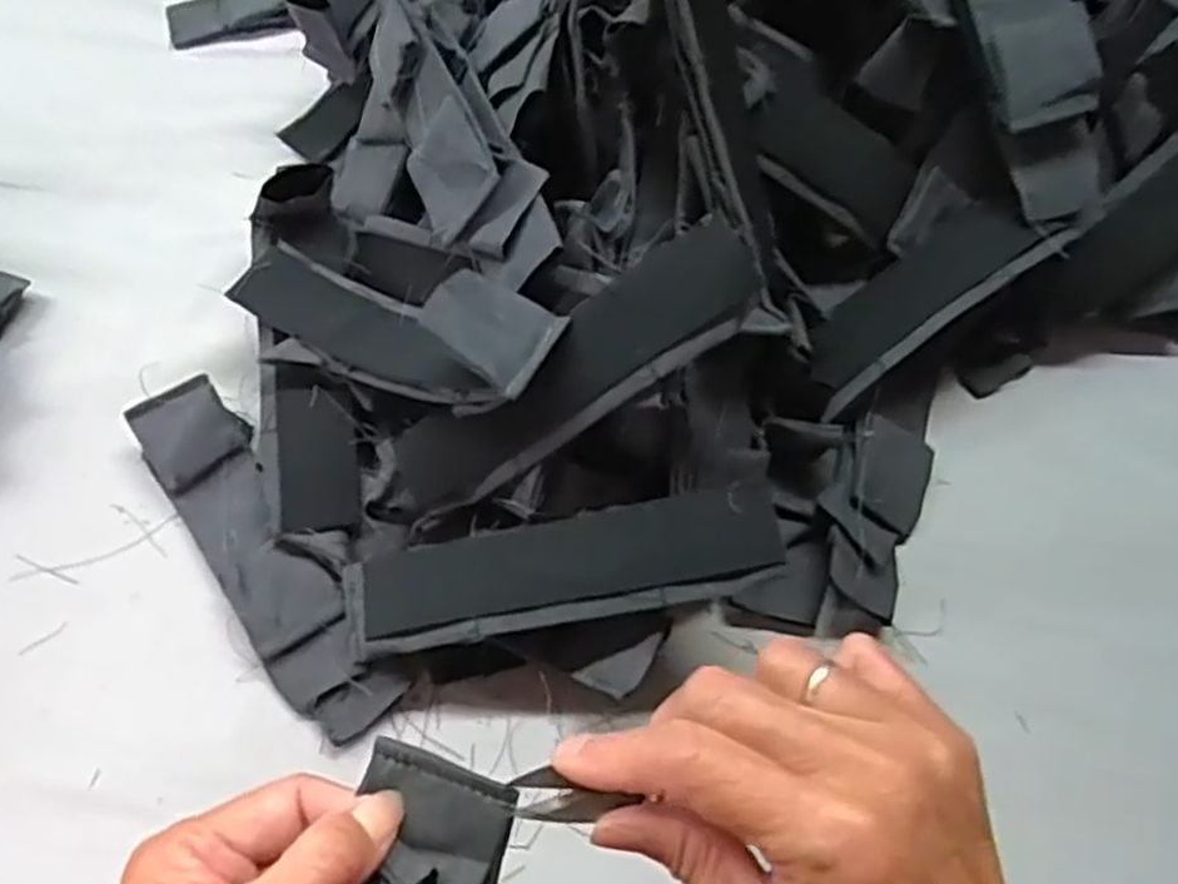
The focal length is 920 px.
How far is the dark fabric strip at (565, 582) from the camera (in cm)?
40.3
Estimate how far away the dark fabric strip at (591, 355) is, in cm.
39.2
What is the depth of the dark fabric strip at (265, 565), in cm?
43.9
